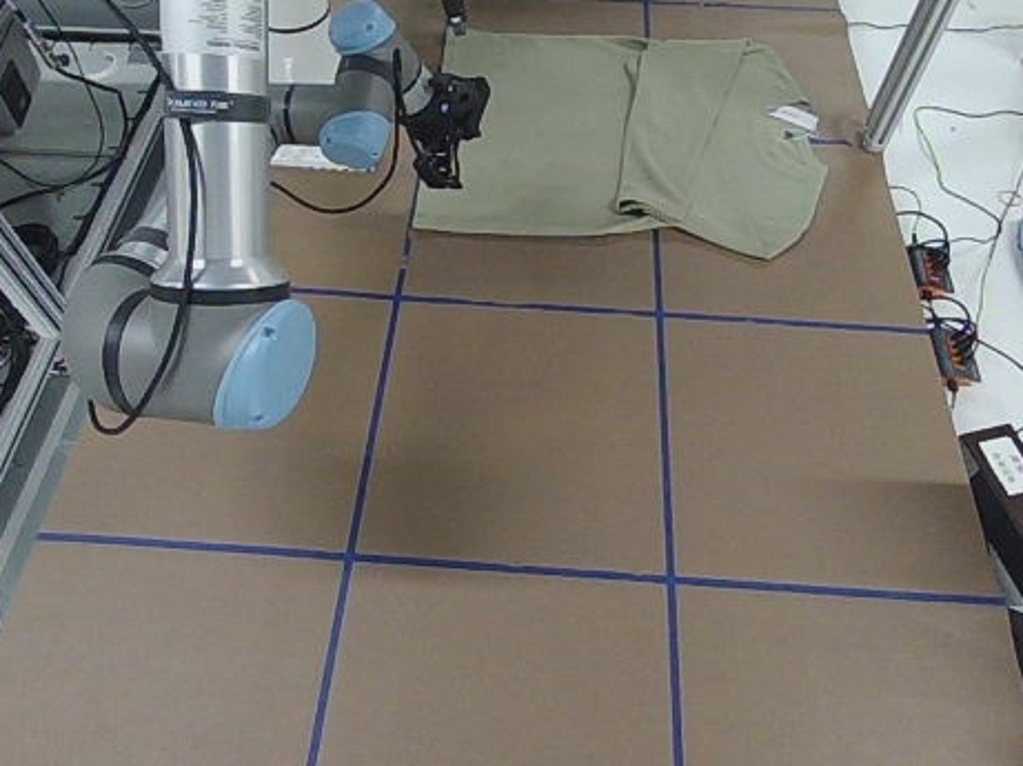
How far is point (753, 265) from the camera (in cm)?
129.1
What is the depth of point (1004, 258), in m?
1.432
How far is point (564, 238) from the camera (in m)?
1.315
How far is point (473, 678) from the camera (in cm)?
93.9
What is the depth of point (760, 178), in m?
1.400
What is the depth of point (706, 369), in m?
1.184
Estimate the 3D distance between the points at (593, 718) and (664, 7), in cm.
135.9
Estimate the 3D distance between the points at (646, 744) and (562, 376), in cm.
48.0
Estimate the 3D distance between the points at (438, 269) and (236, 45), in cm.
65.5
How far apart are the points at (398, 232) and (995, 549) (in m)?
0.981
